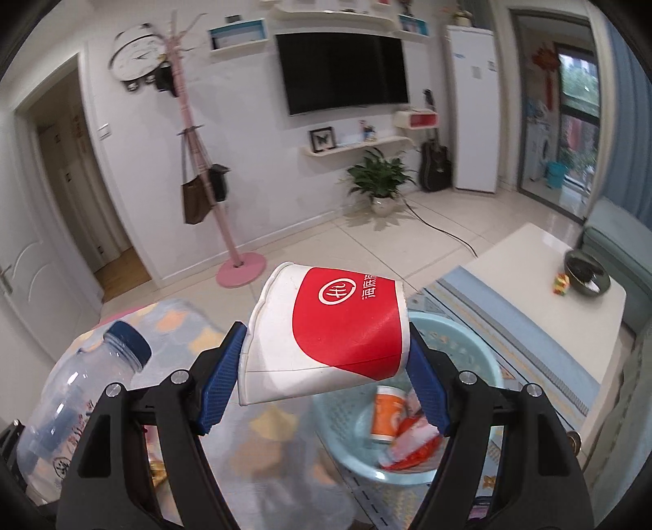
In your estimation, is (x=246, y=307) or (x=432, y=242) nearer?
(x=246, y=307)

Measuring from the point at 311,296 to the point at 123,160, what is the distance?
1.752 metres

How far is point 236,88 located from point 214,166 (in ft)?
1.826

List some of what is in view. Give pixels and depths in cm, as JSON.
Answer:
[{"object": "orange cup", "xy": [387, 412], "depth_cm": 42.0}, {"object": "crushed red-and-white paper cup", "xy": [330, 330], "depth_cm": 10.4}, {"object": "pale blue basket", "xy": [481, 359], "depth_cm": 29.7}]

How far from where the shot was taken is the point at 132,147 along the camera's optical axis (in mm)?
1094

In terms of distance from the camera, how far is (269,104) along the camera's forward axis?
1368mm

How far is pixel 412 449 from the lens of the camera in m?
0.336

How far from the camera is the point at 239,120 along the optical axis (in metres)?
1.348

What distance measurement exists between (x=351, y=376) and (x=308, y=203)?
6.076 feet

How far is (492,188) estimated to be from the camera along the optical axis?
79.26 inches

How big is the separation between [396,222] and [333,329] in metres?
1.862

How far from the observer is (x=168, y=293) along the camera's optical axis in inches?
62.26

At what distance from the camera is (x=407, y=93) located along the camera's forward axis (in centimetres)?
164.0

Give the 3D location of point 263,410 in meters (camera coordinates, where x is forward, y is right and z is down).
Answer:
(0.212, -0.061, 0.142)

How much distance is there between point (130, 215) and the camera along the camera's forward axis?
1.297 meters

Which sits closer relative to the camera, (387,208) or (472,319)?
(472,319)

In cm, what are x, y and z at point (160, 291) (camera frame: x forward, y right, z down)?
(161.6, -126.8, 20.3)

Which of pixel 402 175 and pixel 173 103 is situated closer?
pixel 173 103
